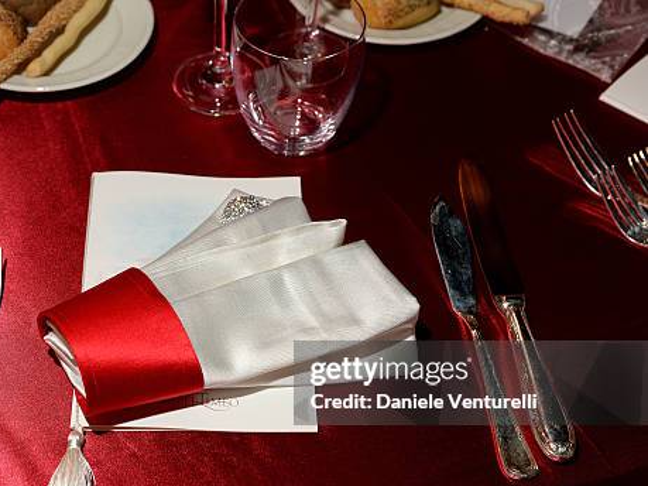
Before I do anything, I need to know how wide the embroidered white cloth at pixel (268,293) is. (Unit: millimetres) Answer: 110 mm
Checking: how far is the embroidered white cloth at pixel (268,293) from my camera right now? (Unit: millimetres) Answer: 879 mm
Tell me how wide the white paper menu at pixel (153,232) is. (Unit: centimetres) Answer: 16.0 cm
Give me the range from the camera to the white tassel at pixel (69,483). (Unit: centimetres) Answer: 82.2 cm
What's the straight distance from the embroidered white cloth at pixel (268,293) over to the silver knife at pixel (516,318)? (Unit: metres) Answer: 0.166 m
